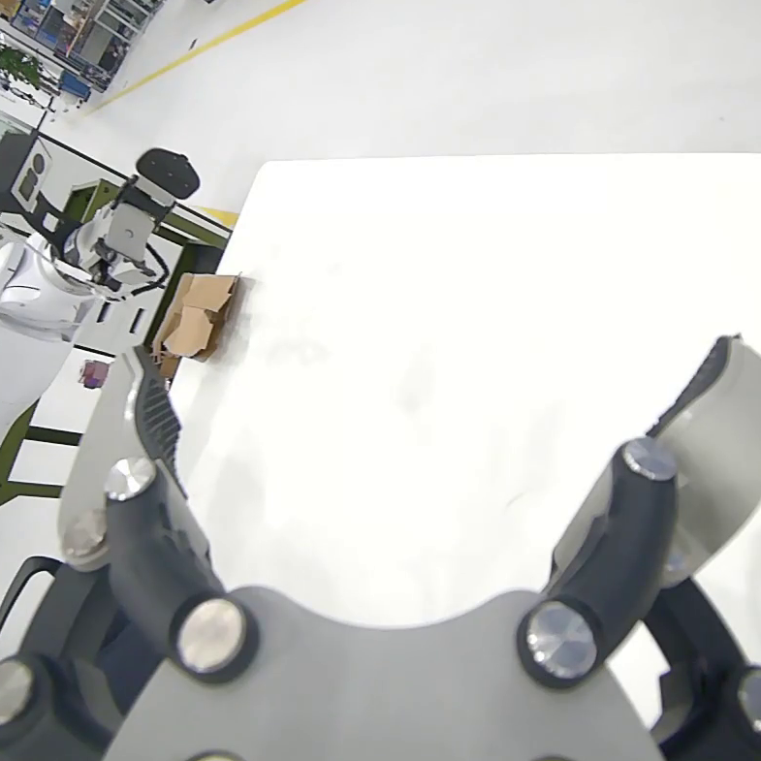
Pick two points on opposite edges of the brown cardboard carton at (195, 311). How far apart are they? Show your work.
Real span ≈ 14.1 cm
Edges: (180, 356), (209, 275)
Span in the image = √((209 − 180)² + (356 − 275)²) = 86 px
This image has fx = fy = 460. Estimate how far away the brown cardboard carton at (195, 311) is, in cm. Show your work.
Distance from the camera = focal length × real span ÷ span in the image = 460 × 14.1 ÷ 86 = 75.4 cm
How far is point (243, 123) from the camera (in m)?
2.611
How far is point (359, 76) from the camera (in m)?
1.985
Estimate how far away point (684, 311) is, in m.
0.316
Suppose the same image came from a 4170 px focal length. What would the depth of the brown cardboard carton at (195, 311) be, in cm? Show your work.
Distance from the camera = focal length × real span ÷ span in the image = 4170 × 14.1 ÷ 86 = 683.7 cm
